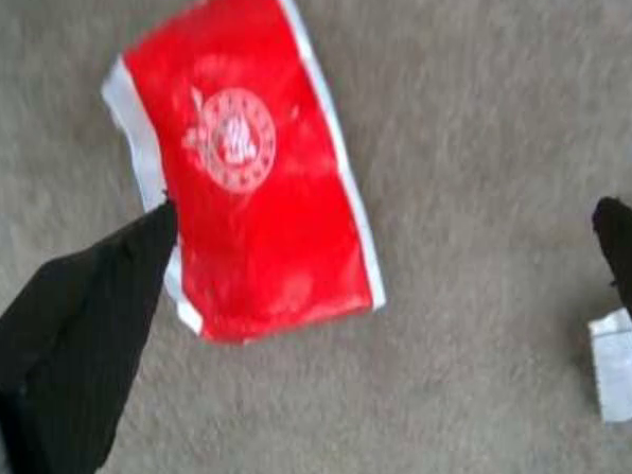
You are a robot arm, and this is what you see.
Operator: What's the distance from my viewpoint to the wrapper located at (252, 170), in centimeters? Leave out the unit.
Robot: 24.4
Operator: Does the camera see point (94, 335) at a greater distance than point (243, 205)? Return a boolean.
Robot: False
Operator: Tell me the distance from the viewpoint to point (242, 94). Give it in centimeters. Leave out the unit.
Robot: 24.9
